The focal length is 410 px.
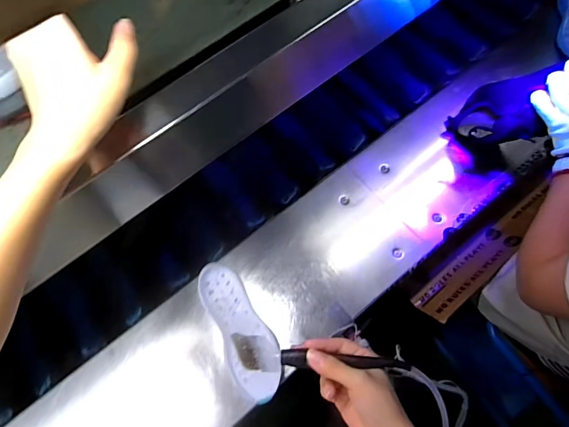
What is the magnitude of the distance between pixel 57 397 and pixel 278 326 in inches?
20.20

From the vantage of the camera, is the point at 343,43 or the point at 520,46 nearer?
the point at 343,43

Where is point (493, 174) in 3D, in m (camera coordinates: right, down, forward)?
(0.407, -0.075, 0.799)

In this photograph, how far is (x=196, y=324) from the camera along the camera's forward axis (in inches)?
27.90

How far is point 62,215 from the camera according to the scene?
68.0 centimetres

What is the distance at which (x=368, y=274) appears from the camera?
74.9cm

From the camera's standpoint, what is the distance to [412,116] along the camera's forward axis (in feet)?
2.932

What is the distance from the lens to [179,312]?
2.361ft

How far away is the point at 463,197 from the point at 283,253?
1.221ft

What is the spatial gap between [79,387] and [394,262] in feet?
1.915

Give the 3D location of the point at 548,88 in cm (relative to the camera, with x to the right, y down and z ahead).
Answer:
(42.5, -20.2, 66.2)

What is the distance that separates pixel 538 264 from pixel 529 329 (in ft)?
0.656

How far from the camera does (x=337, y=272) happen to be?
753 millimetres

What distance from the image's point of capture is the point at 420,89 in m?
0.944

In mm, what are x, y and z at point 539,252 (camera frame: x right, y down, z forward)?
(379, 58, 609)

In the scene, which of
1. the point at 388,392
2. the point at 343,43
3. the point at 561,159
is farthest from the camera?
the point at 343,43

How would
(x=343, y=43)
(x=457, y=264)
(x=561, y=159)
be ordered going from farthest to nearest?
(x=457, y=264) → (x=343, y=43) → (x=561, y=159)

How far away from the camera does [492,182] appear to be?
2.594ft

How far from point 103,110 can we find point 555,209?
63.9 centimetres

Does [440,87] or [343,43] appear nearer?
[343,43]

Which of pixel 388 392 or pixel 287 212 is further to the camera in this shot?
pixel 287 212

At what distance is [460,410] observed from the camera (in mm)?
608

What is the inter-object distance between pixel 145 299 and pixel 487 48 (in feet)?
3.062
